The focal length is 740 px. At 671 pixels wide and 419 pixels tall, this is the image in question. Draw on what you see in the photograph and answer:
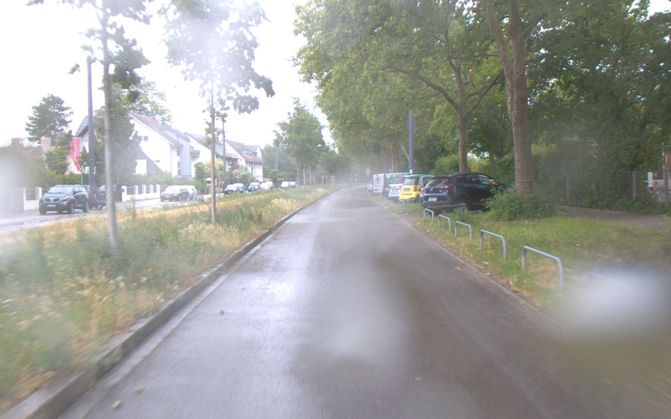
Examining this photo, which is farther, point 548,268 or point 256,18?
point 256,18

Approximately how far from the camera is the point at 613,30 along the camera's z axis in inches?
1103

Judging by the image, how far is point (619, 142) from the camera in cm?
2423

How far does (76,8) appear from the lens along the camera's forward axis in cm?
934

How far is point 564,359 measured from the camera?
6281 mm

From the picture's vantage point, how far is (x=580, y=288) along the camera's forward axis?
347 inches

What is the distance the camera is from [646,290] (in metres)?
8.31

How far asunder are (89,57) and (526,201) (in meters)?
16.1

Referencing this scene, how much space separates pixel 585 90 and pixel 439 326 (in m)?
24.1

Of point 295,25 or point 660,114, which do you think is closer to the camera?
point 660,114

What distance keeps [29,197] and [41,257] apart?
42072 mm

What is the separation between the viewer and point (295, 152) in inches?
1991

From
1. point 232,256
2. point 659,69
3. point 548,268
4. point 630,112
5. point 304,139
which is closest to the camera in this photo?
point 548,268

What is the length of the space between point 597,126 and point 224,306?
77.8 ft

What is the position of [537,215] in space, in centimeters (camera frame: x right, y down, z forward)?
(610, 18, 2235)

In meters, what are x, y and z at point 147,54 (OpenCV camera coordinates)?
(-2.52, -1.98, 9.95)

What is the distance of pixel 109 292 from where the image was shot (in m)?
7.36

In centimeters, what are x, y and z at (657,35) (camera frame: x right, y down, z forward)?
(871, -449, 1979)

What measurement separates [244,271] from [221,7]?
7284 mm

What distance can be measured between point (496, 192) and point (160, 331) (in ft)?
58.0

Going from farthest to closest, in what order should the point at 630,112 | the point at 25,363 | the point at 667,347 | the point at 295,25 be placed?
the point at 295,25, the point at 630,112, the point at 667,347, the point at 25,363

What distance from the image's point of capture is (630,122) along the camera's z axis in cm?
2678

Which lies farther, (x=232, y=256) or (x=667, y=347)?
(x=232, y=256)
